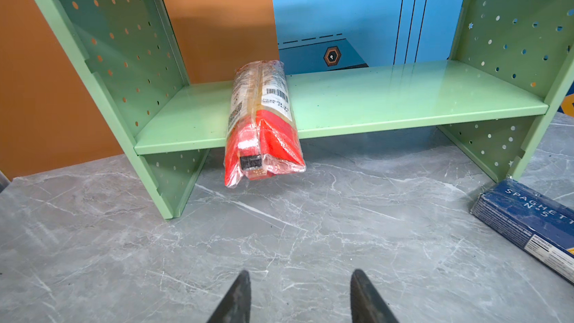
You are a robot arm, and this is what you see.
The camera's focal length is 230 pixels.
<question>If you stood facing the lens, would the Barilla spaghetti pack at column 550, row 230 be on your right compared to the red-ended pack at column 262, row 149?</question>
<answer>no</answer>
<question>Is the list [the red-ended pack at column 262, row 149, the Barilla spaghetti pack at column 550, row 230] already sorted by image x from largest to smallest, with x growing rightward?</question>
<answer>no</answer>
